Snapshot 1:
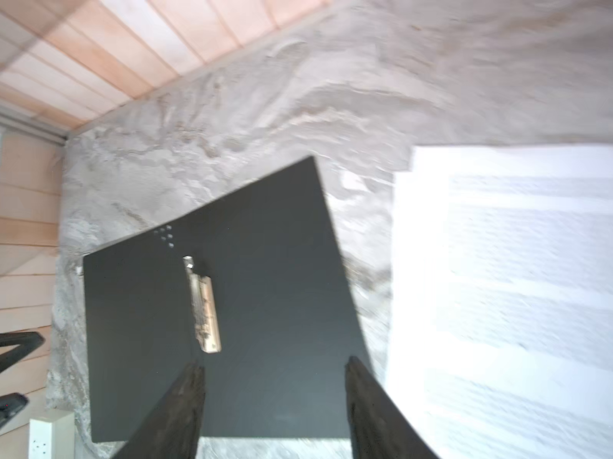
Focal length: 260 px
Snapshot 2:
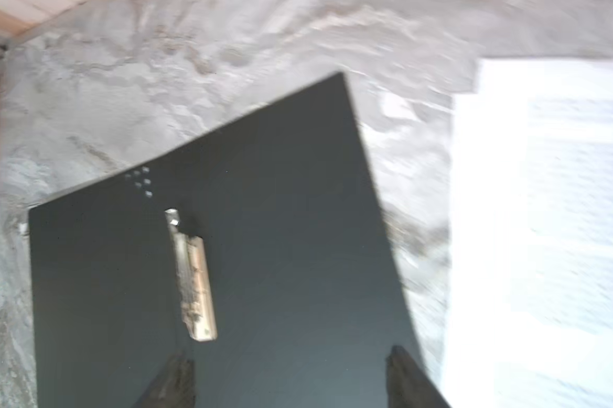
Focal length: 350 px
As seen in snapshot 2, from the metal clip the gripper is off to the right.
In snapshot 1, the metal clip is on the left.
